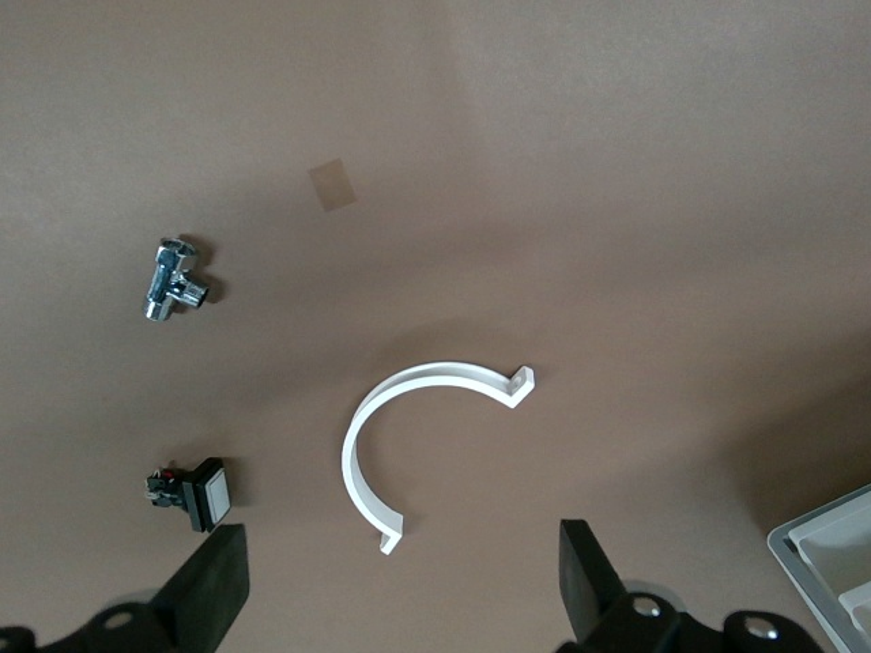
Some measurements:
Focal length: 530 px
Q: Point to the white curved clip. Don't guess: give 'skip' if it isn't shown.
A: (353, 456)
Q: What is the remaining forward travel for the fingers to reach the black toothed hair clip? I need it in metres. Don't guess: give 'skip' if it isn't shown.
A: skip
